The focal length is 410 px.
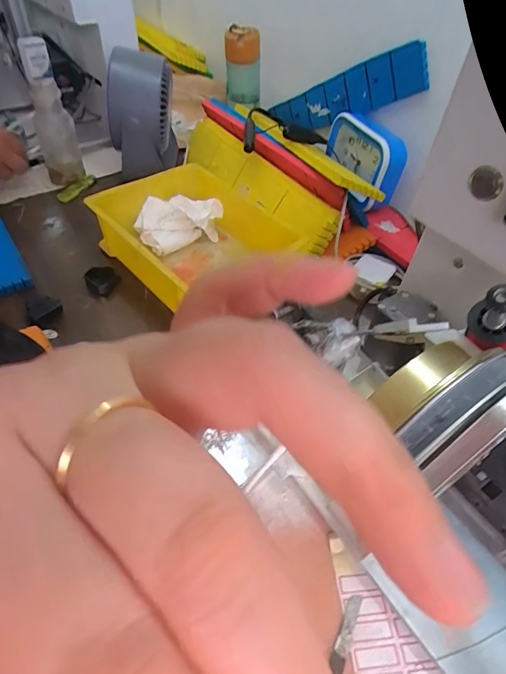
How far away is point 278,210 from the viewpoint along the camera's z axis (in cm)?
57.7

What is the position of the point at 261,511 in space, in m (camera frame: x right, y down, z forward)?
(0.007, 0.149, 0.347)

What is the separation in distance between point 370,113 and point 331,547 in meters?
0.585

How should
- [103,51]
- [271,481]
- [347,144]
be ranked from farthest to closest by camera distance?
[103,51] → [347,144] → [271,481]

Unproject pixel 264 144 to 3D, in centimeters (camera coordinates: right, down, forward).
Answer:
(1.7, -28.0, 58.9)

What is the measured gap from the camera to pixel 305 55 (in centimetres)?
98.5

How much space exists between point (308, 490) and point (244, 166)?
49.2 cm

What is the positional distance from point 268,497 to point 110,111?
63.3cm

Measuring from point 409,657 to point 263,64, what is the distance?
43.41 inches

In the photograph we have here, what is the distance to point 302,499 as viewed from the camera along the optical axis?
349 mm

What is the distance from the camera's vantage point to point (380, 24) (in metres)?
1.042

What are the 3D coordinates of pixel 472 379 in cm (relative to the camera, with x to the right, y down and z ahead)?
(10.6, 2.0, 19.5)

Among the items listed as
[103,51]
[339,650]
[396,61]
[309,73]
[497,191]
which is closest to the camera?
[497,191]

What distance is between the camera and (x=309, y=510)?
13.59 inches

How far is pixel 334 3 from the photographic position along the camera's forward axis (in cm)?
91.5

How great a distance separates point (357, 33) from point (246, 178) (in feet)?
2.332

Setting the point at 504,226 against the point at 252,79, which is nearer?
the point at 504,226

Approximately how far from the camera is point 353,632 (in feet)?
0.954

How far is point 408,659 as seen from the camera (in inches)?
11.09

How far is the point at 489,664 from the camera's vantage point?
0.888ft

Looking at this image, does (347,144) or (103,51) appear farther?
(103,51)

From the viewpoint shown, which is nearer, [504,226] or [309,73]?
[504,226]

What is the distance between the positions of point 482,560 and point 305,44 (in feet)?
3.531
